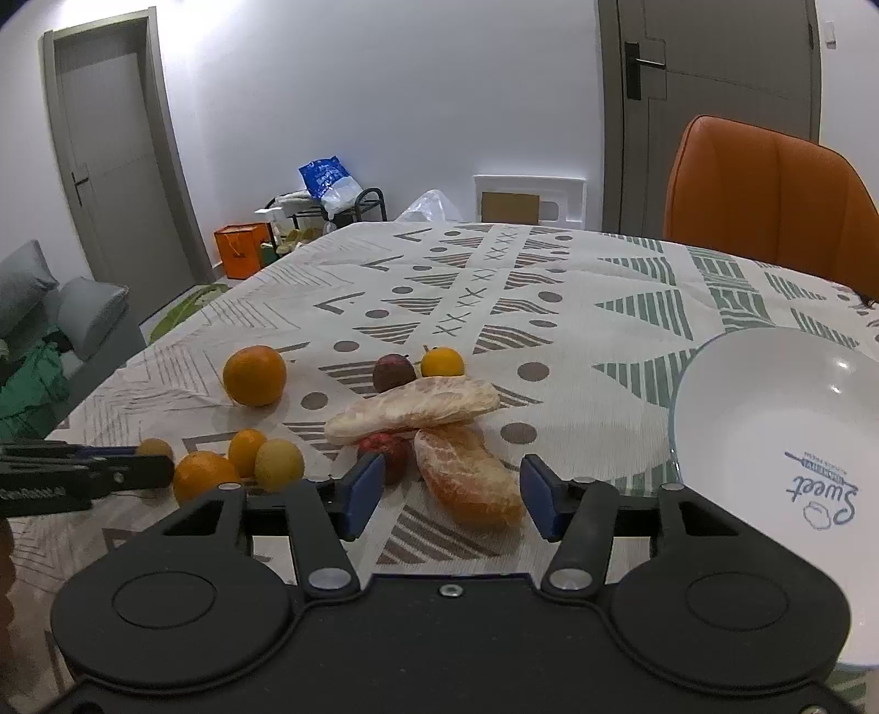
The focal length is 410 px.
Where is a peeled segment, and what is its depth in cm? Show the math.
Position in the image: (422, 402)
Edges: (325, 422), (495, 389)
Size in the image = sqrt((495 - 325)^2 + (422 - 389)^2) = 173 px
Actual size ≈ 9.0 cm
Distance = focal length * actual size / size in the image = 410 * 9.0 / 173 = 21.3 cm
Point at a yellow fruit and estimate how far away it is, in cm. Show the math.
Position in the image: (440, 360)
Edges: (421, 361), (463, 361)
Size in the image = 463 - 421 = 42 px
Actual size ≈ 2.4 cm
Distance = focal length * actual size / size in the image = 410 * 2.4 / 42 = 23.4 cm
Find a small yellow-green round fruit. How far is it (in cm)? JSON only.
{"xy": [279, 464], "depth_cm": 18.4}
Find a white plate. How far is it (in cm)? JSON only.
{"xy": [773, 420], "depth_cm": 18.1}
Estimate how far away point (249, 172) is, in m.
2.060
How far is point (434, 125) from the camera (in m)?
1.570
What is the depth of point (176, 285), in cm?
234.0
